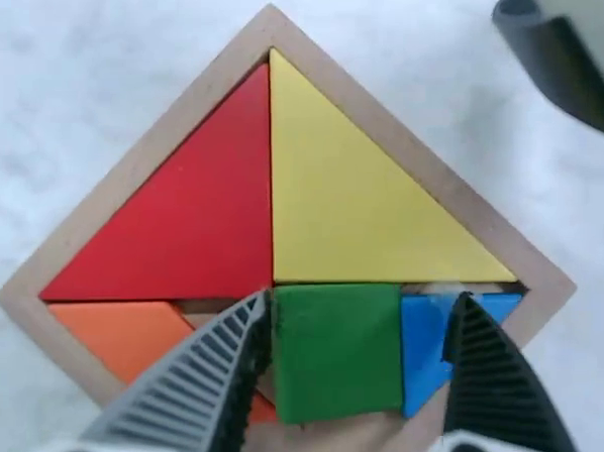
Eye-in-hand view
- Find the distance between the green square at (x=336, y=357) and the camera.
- 5.0 inches
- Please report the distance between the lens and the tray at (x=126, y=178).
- 5.3 inches
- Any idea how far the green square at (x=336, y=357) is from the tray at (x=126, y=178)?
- 3.1 inches
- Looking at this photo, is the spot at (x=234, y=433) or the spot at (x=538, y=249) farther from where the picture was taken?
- The spot at (x=538, y=249)
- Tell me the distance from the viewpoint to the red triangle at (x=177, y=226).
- 5.2 inches
